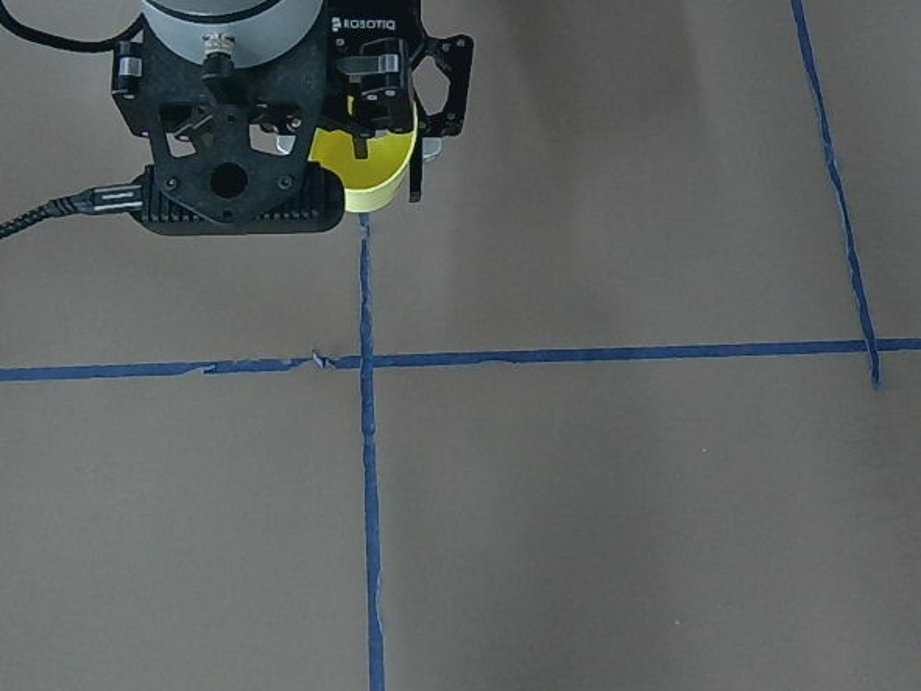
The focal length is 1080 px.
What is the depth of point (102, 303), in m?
0.845
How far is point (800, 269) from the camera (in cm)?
88.5
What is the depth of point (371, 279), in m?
0.861
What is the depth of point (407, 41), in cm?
67.4
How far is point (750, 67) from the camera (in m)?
0.963
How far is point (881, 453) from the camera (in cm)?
82.1
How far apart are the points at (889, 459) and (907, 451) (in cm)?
1.6
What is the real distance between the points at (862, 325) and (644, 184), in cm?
20.8
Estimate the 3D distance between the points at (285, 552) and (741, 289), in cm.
41.4
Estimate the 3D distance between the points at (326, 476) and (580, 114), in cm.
37.5
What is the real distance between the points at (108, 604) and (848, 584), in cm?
53.1
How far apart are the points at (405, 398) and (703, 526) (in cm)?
24.0
